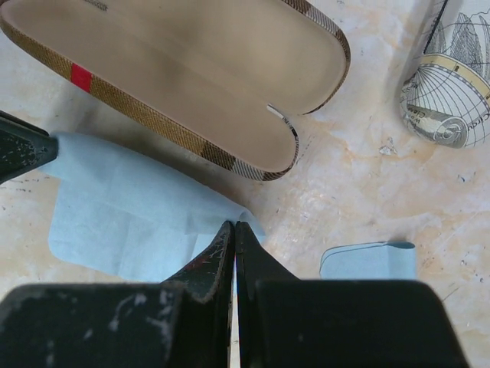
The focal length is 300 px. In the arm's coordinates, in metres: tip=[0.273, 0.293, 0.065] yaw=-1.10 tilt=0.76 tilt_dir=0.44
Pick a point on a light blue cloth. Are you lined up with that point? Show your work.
Light blue cloth: at (392, 260)
Where the gripper would land if lowered straight down: (235, 208)
Offset right in the image ≈ 0.108 m
Offset up in the image ≈ -0.036 m
Image right, in the arm's axes = (cos(yaw), sin(yaw)) = (cos(-1.10), sin(-1.10)) = (0.454, -0.891)
Image up, in the arm's axes = (-sin(yaw), cos(yaw)) = (0.891, 0.454)
Move = offset right * image right + offset up * image up = 0.108 * (0.454, -0.891) + (-0.036) * (0.891, 0.454) = (0.017, -0.113) m
Goal = tip + move = (0.273, 0.293) + (0.017, -0.113) = (0.290, 0.180) m
Length of the move = sqrt(0.017^2 + (-0.113)^2) = 0.114 m
Lined up (within 0.02 m)? 0.114 >= 0.02, so no
